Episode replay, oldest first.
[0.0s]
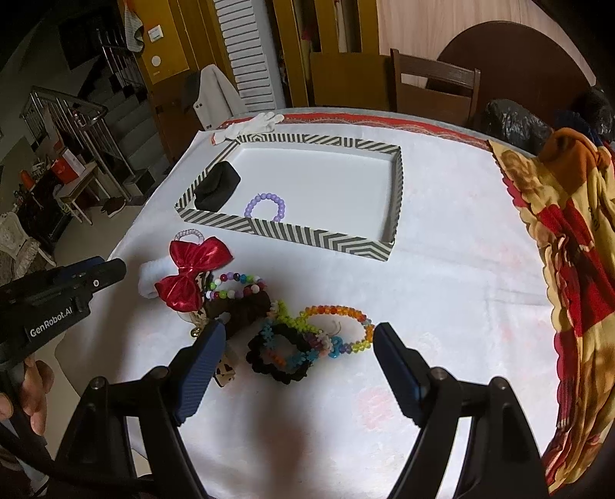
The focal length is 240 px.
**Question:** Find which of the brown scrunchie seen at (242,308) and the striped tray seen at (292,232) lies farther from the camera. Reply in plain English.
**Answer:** The striped tray, it's more distant.

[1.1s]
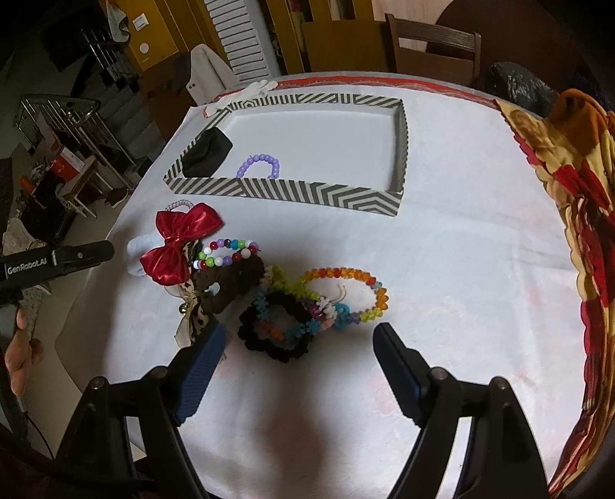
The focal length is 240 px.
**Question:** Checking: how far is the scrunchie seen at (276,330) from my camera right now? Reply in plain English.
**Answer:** Looks like 19.5 centimeters.

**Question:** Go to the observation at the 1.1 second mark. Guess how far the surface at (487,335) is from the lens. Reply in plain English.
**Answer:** That's 15.7 centimeters.

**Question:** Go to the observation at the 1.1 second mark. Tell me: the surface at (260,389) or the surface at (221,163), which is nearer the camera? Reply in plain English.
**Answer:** It looks like the surface at (260,389) is nearer.

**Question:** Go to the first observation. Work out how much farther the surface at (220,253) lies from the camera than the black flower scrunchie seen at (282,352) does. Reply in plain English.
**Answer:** Around 5.7 centimeters deeper.

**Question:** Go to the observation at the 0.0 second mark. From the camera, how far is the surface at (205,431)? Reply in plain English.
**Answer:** That's 19.1 centimeters.

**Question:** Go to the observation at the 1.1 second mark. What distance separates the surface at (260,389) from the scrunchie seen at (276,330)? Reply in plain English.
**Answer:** Around 5.6 centimeters.

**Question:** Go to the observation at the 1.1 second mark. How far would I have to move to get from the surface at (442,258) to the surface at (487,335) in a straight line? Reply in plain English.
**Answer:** Around 8.9 centimeters.

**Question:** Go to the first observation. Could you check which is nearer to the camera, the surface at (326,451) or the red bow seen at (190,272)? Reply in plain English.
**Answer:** the surface at (326,451)

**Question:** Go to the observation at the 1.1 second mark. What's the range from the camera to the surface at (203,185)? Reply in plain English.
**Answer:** Roughly 28.7 centimeters from the viewpoint.

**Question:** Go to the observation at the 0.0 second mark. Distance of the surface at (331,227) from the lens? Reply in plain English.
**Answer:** That's 31.1 centimeters.

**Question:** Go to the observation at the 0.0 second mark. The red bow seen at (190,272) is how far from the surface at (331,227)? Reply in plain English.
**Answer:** Just about 19.1 centimeters.

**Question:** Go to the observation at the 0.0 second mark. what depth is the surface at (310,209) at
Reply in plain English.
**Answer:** Approximately 33.5 centimeters.

